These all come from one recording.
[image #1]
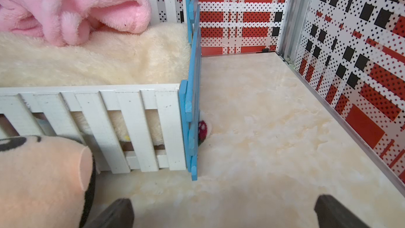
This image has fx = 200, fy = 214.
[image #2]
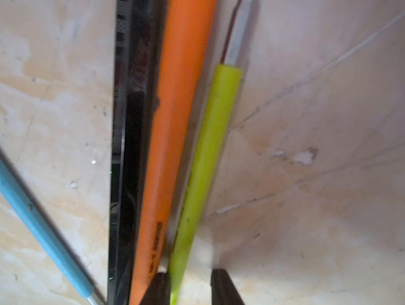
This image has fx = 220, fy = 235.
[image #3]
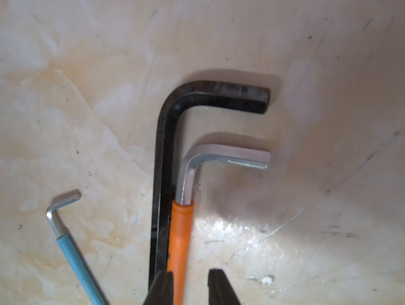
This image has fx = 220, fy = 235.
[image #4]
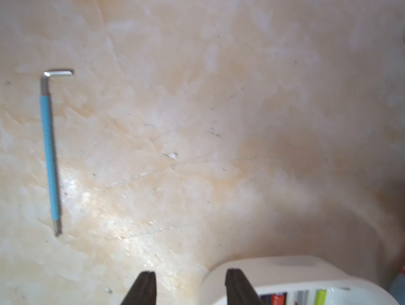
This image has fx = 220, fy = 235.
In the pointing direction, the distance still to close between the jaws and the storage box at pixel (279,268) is 7.0 cm.
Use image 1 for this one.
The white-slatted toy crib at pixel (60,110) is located 15.7 cm from the end effector's fingertips.
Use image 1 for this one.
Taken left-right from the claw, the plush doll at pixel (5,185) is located 13.1 cm left.
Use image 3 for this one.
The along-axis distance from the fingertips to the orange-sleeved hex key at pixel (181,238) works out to 2.7 cm.
